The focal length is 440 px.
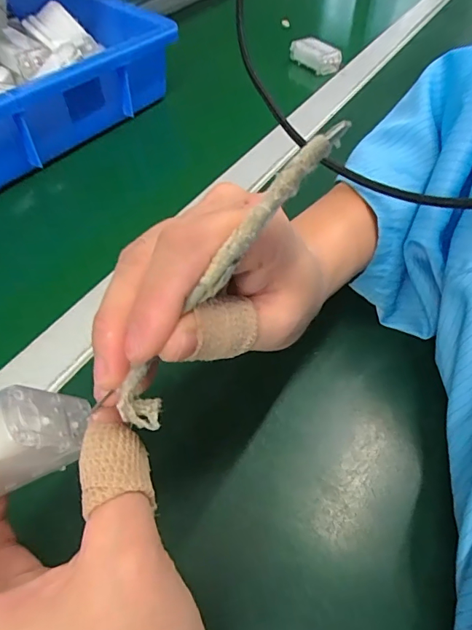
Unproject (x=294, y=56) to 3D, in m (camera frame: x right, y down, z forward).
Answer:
(0.081, -0.340, 0.626)

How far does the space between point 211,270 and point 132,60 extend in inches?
15.32

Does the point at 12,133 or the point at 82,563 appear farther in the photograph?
the point at 12,133

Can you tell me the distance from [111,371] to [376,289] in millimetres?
198

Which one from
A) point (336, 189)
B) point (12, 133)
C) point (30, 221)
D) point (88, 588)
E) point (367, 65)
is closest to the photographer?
point (88, 588)

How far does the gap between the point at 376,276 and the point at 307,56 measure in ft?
1.497

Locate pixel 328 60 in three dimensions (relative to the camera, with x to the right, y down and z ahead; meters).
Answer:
(0.122, -0.323, 0.601)

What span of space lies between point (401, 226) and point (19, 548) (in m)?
0.256

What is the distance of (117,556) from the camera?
0.401 ft

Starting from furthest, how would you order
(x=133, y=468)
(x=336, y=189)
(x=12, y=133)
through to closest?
(x=12, y=133)
(x=336, y=189)
(x=133, y=468)

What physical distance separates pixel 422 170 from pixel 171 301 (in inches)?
8.87

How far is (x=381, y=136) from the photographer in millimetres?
316

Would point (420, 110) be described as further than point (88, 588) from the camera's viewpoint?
Yes

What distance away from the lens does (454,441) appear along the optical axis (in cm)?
21.6

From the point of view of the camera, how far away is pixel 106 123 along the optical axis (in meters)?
0.479

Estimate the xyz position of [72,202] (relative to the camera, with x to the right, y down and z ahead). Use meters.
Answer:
(-0.161, -0.108, 0.459)

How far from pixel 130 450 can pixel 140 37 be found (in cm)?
45.0

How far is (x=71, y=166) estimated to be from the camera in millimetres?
451

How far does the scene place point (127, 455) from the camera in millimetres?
144

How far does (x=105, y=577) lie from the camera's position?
11.9cm

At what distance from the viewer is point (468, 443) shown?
20.5cm

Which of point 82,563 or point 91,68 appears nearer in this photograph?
point 82,563

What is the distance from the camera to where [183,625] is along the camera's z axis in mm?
120
